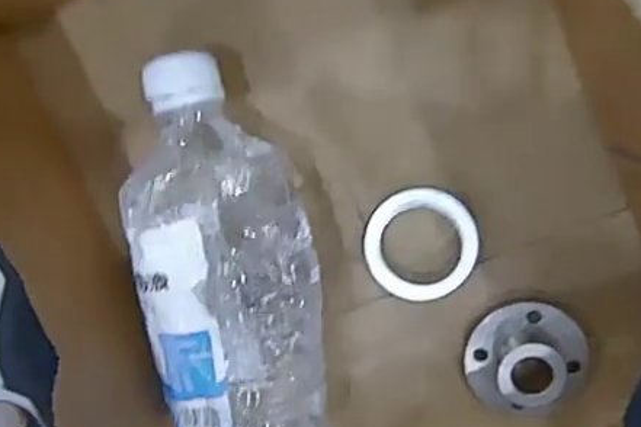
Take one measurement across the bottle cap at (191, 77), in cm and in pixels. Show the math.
Physical size ≈ 2.8 cm
Edge pixels: (143, 88), (219, 72)
Size in the image = √((219 − 143)² + (88 − 72)²) = 78 px
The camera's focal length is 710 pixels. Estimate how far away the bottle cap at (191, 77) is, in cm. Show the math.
Depth = focal length × physical size / size in the image = 710 × 2.8 / 78 = 25.5 cm
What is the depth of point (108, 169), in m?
0.315
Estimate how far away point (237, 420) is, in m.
0.279
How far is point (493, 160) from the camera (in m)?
0.314
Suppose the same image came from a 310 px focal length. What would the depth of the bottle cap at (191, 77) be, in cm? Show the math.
Depth = focal length × physical size / size in the image = 310 × 2.8 / 78 = 11.1 cm
